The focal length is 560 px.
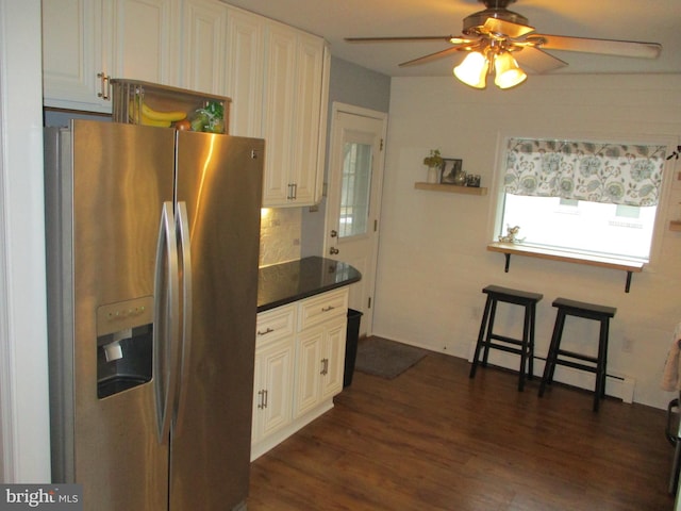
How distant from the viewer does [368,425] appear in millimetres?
3686

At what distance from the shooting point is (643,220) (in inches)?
172

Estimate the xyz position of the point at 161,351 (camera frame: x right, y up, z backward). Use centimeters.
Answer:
(-67, -36, -210)

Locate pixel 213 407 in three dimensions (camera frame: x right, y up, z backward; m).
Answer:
(-0.55, -0.66, -2.44)

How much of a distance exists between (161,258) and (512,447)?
8.52ft

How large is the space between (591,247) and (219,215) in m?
3.44

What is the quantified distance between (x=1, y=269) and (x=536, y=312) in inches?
159

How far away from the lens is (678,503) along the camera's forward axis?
2414 mm

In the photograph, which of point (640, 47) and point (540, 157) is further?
point (540, 157)

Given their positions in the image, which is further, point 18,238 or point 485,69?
point 485,69

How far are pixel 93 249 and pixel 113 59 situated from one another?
1.00m

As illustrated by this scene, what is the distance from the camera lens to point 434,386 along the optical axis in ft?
14.5

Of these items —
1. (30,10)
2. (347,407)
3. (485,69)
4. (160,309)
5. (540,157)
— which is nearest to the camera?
(30,10)

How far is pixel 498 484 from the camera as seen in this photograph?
3.12 meters

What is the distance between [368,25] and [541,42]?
4.07ft

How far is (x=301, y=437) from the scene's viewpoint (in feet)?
11.3

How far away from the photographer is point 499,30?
222 centimetres

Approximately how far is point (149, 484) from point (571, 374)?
357 centimetres

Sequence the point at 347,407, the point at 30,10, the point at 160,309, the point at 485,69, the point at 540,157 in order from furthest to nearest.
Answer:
the point at 540,157
the point at 347,407
the point at 485,69
the point at 160,309
the point at 30,10

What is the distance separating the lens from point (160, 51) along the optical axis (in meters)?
2.61

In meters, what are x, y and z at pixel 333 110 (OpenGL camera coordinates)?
(-0.05, 1.14, -4.43)

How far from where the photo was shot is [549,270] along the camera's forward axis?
15.2 ft

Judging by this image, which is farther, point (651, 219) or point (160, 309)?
point (651, 219)
